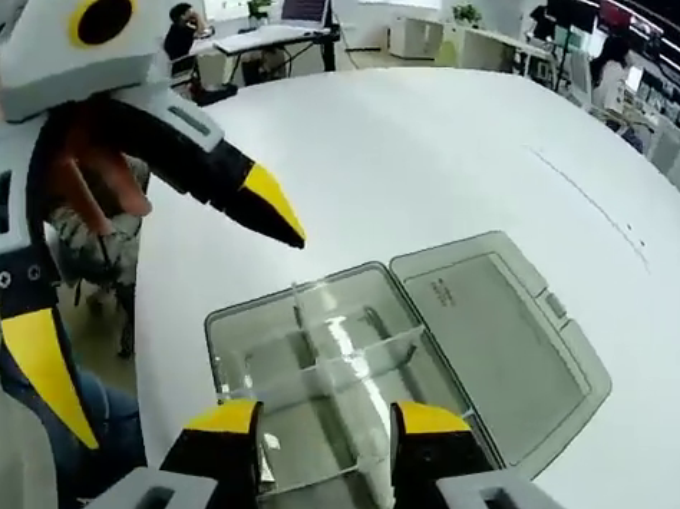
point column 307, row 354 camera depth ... 0.197 m
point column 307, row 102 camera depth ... 0.511 m
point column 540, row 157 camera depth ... 0.398 m
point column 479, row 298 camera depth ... 0.204 m
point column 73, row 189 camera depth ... 0.128 m
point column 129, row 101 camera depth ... 0.105 m
